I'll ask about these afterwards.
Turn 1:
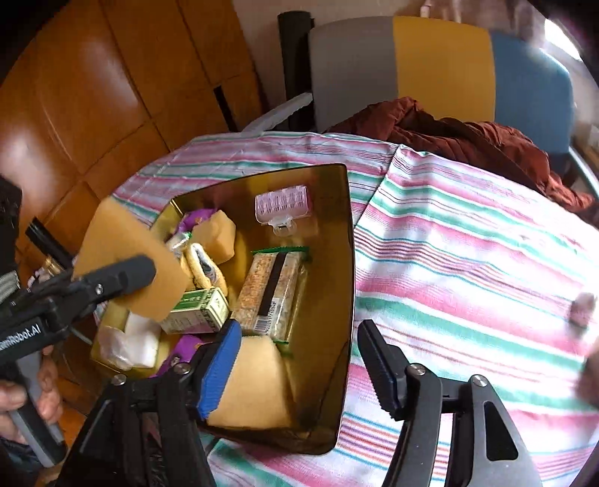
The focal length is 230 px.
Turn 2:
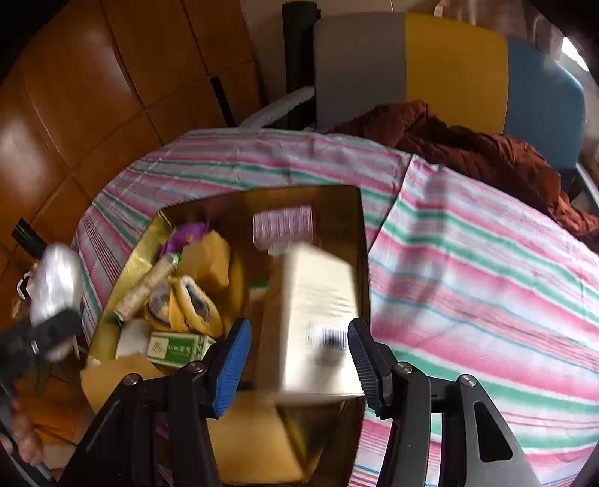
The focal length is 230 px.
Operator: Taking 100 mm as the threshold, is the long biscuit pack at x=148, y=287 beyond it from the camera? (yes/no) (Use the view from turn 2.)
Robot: yes
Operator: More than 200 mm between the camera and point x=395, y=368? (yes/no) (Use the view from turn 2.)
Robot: no
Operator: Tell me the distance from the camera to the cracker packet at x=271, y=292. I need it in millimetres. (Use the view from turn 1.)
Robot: 196 mm, roughly.
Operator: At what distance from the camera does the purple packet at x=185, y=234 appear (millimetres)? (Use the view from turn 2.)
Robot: The camera is 263 mm from the purple packet at x=185, y=234.
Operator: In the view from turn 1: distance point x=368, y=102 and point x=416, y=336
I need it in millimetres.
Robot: Around 889 mm.
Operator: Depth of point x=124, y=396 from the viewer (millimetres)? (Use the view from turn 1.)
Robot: 52 mm from the camera.
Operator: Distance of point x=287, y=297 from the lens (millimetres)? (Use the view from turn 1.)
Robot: 195 mm from the camera.
